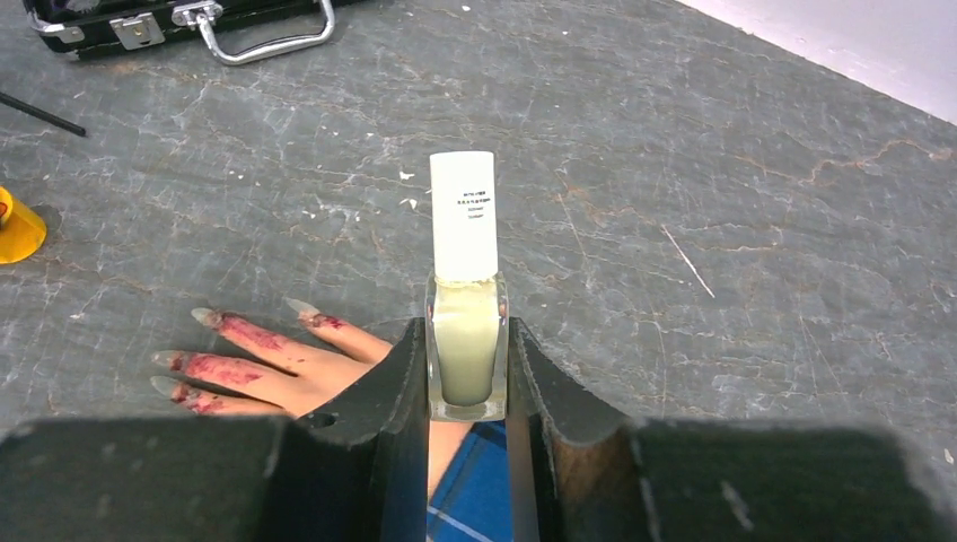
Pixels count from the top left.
**Question:** Not the length, the width: how wide is the bottle @ (466, 296)? Tell me briefly.
**Answer:** 2.0 centimeters wide.

**Question:** From end to end, how long is the bottle @ (466, 296)? Answer in a sentence.
**Answer:** My estimate is 6.6 centimeters.

**Question:** The white cap @ (463, 169) — how wide is it in reality? Tell me briefly.
**Answer:** Approximately 1.5 centimeters.

**Question:** Can you estimate how long the white cap @ (463, 169) is? Tell me briefly.
**Answer:** About 3.1 centimeters, I think.

**Question:** which of the white cap @ (463, 169) and the plaid sleeve @ (470, 505) does the camera see from farther away
Answer in a sentence.
**Answer:** The plaid sleeve is further.

